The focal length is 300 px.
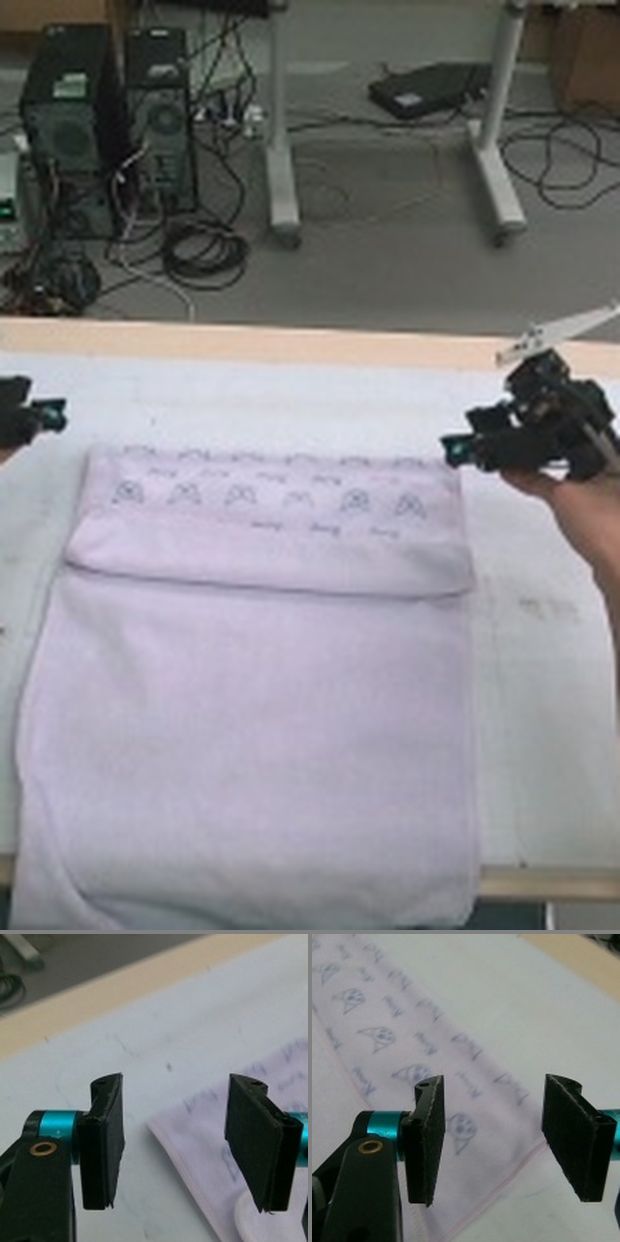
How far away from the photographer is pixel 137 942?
145.8cm

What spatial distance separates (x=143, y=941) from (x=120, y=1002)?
1308 millimetres

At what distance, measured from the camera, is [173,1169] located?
0.216 metres

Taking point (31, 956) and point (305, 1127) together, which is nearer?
point (305, 1127)

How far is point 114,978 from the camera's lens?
1.123 feet

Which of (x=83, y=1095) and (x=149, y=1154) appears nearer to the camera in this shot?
(x=149, y=1154)

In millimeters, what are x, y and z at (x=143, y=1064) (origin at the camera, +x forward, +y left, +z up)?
(267, 10, 21)

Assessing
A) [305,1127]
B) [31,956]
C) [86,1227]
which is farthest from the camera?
[31,956]

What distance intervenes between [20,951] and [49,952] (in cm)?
13.8

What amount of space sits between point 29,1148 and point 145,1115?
0.172 metres

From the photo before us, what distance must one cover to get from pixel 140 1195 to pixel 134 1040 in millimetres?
141

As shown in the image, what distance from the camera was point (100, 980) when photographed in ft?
1.128

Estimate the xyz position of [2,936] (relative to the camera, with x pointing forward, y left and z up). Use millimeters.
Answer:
(1479, 769, 770)

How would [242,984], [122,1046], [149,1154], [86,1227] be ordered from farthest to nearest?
[242,984] → [122,1046] → [149,1154] → [86,1227]

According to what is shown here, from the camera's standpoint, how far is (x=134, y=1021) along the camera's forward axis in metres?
0.296

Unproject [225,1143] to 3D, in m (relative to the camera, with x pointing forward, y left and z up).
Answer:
(0.227, -0.054, -0.041)

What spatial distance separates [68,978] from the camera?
51.94 inches

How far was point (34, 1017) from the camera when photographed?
1.019 feet

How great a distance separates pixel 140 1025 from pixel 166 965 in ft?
0.362

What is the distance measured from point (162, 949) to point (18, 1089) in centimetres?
134.8

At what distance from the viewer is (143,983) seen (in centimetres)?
33.3

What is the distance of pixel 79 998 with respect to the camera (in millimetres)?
326

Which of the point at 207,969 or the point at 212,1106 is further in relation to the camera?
the point at 207,969
